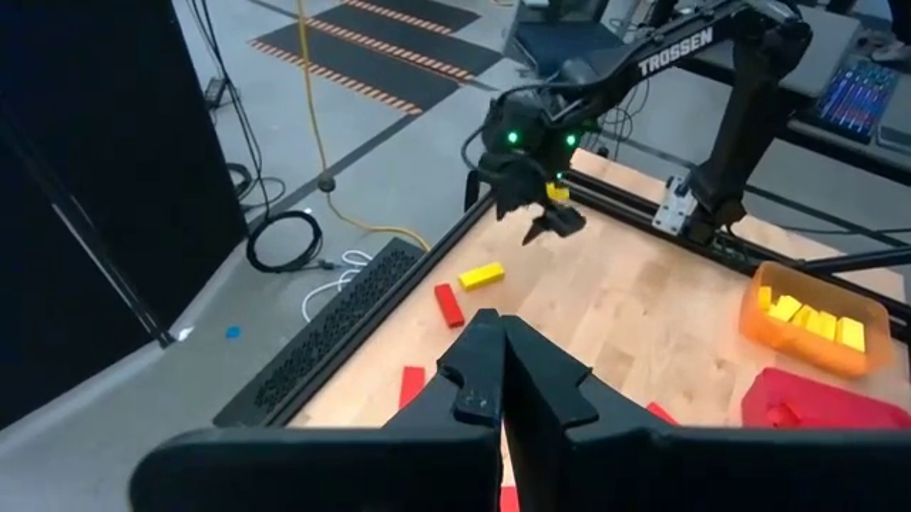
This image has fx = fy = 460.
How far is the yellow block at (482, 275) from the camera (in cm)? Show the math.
True size ≈ 8.0 cm
Opposite edges: (460, 284), (503, 268)
Size in pixels = √((503 - 460)² + (284 - 268)²) = 46 px
Distance = focal length × true size / size in pixels = 460 × 8.0 / 46 = 80.0 cm
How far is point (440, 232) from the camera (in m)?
2.092
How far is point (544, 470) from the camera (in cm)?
6.9
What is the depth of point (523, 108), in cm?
57.4
